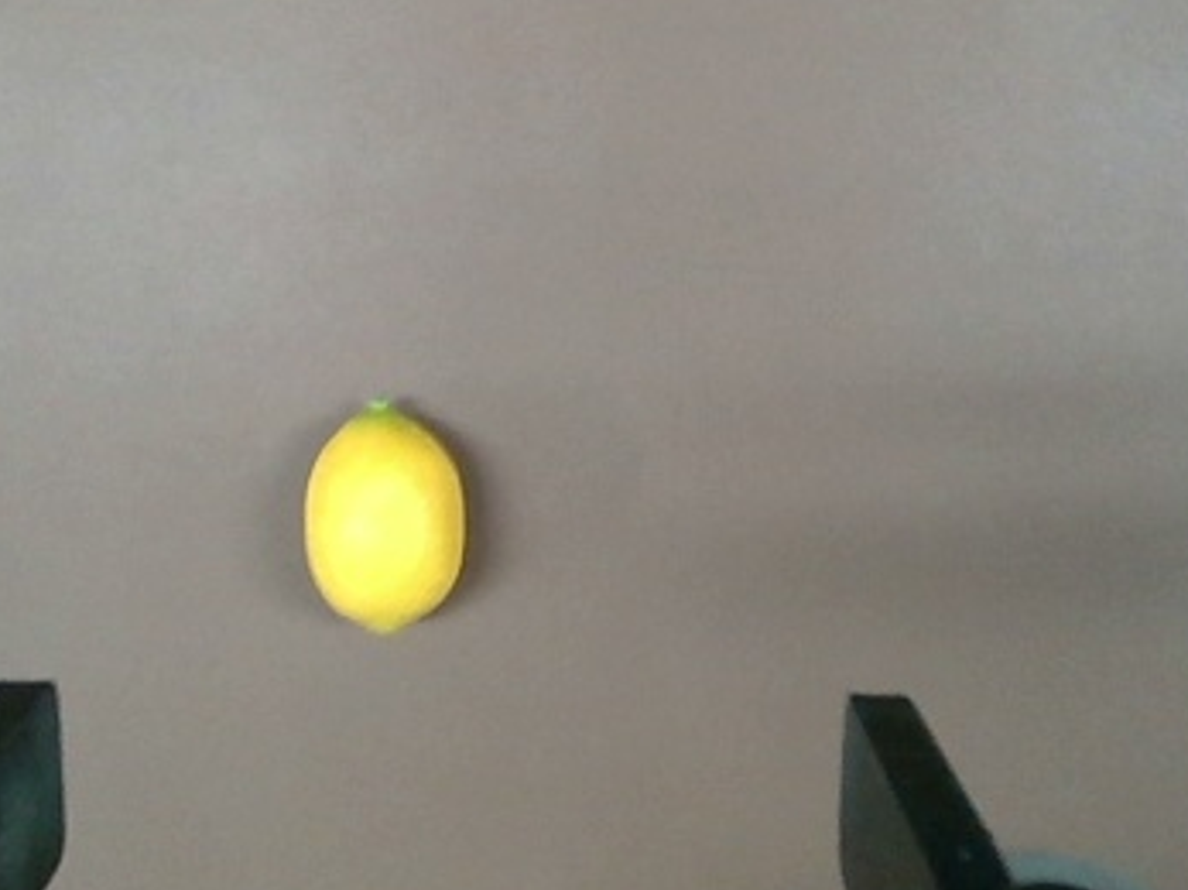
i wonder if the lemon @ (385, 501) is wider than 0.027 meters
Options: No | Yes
Yes

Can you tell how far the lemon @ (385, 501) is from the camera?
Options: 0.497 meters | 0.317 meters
0.497 meters

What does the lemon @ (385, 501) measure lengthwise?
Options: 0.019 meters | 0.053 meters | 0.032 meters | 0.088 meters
0.088 meters

